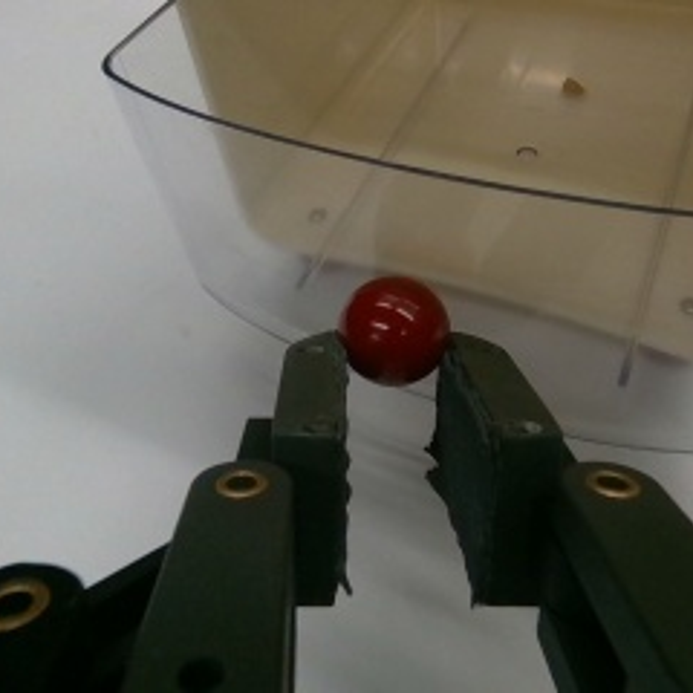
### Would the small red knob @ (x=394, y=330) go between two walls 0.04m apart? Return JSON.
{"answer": true}

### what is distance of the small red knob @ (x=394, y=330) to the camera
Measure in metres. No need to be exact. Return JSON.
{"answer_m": 0.10}

